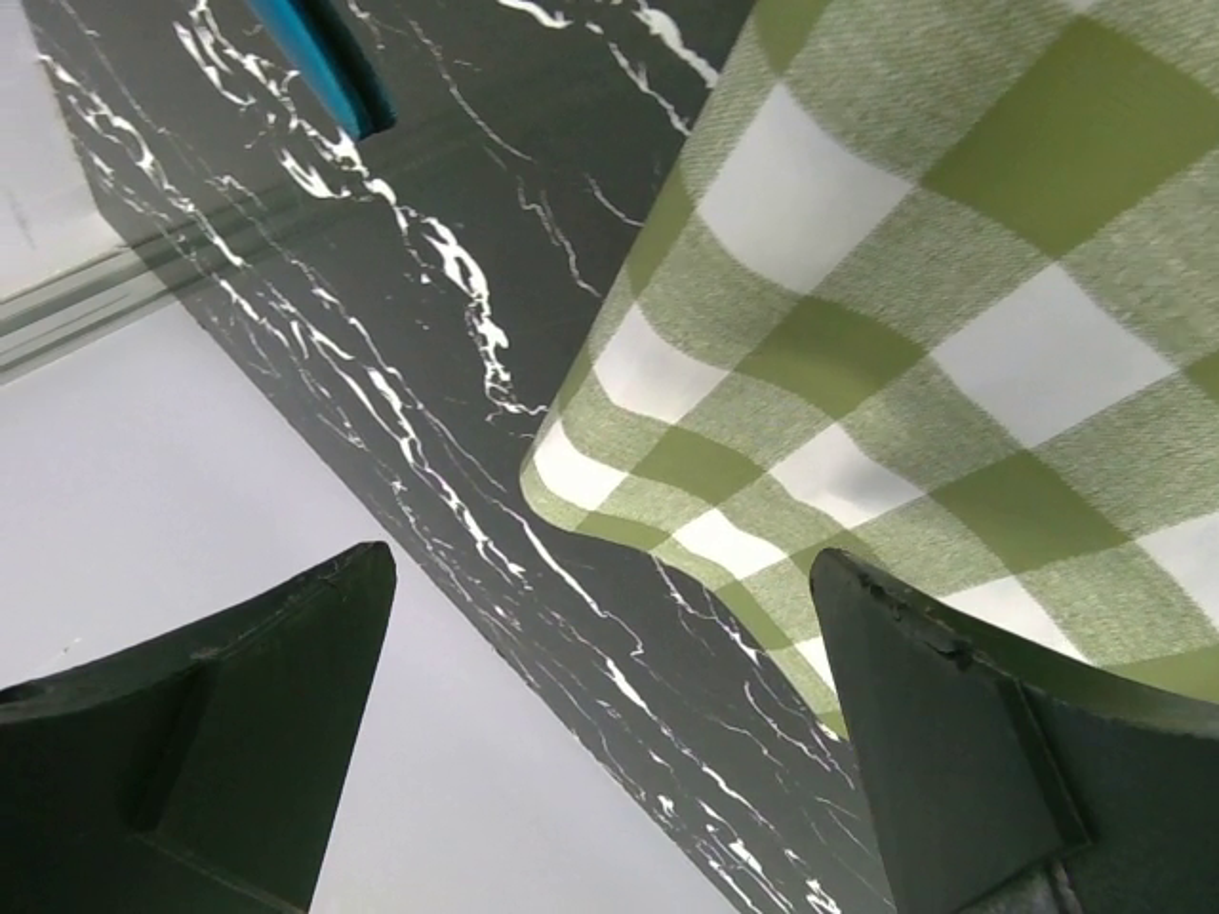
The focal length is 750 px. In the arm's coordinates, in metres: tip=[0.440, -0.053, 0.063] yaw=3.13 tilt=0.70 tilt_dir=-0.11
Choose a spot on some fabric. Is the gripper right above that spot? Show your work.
Fabric: pixel (962, 417)
Where the gripper would land: (744, 426)
Gap right in the image: about 0.045 m
Gap up in the image: about 0.036 m
Image right, in the arm's axes = (cos(yaw), sin(yaw)) = (cos(3.13), sin(3.13)) = (-1.000, 0.012)
Image up, in the arm's axes = (-sin(yaw), cos(yaw)) = (-0.012, -1.000)
Move = gap right * image right + gap up * image up = 0.045 * (-1.000, 0.012) + 0.036 * (-0.012, -1.000) = (-0.045, -0.035) m
Goal = tip + move = (0.440, -0.053) + (-0.045, -0.035) = (0.395, -0.088) m
Length of the move = sqrt((-0.045)^2 + (-0.035)^2) = 0.057 m
Lined up (within 0.02 m)? 0.057 >= 0.02, so no
